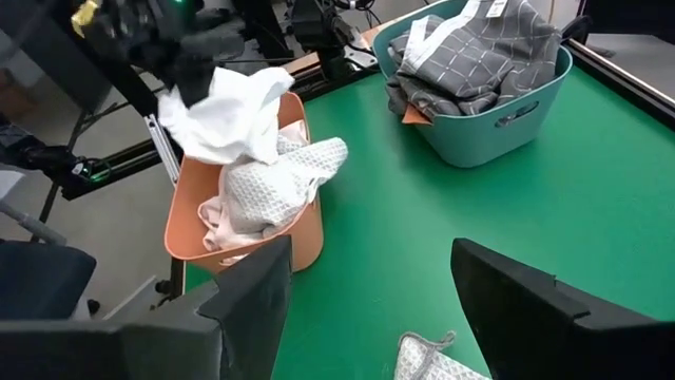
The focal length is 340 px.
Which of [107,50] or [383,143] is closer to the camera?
[107,50]

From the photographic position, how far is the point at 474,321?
0.093 metres

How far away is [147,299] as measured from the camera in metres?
1.524

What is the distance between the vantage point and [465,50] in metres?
0.463

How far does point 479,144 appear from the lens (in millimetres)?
457

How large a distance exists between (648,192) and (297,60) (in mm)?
702

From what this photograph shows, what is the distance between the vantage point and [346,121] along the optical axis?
64.9 cm

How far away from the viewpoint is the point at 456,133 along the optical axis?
1.463ft

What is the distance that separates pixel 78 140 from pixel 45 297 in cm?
223.0

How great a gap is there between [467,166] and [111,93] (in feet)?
11.716

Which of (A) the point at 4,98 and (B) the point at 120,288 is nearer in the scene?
(B) the point at 120,288

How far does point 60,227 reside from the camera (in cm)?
213.7

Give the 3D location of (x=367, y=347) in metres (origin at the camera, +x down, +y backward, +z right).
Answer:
(0.179, -0.394, 0.029)

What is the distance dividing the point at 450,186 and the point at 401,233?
104 mm

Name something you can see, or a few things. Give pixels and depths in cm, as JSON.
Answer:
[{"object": "pale checked towel", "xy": [277, 176], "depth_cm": 41.3}]

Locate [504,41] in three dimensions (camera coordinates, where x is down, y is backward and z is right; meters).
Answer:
(-0.210, -0.471, 0.226)

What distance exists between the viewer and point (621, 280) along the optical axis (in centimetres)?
36.4

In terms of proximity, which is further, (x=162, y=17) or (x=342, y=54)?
(x=342, y=54)
